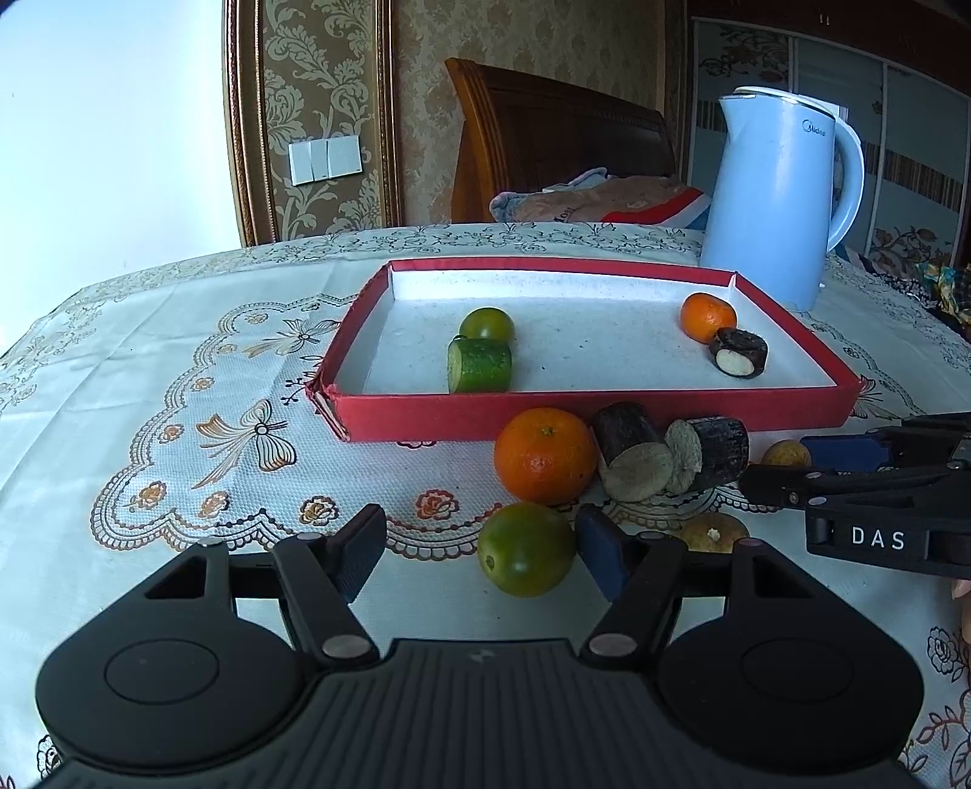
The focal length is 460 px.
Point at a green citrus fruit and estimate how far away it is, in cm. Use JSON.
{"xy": [525, 548], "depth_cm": 14.1}
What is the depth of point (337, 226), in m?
0.920
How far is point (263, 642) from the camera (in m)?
0.056
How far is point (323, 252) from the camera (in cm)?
51.2
